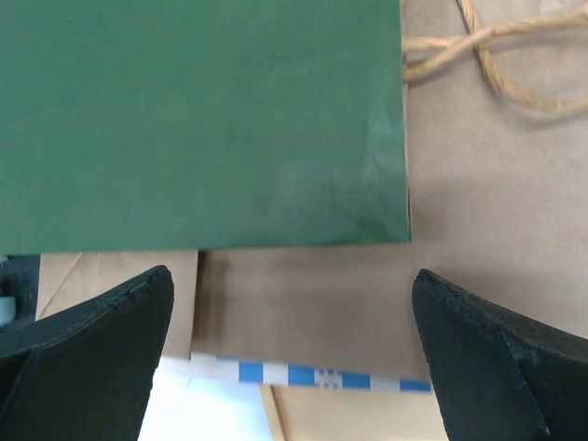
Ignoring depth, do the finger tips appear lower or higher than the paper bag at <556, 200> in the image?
Lower
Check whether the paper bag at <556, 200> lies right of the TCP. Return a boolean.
True
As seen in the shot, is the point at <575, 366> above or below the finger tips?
Below
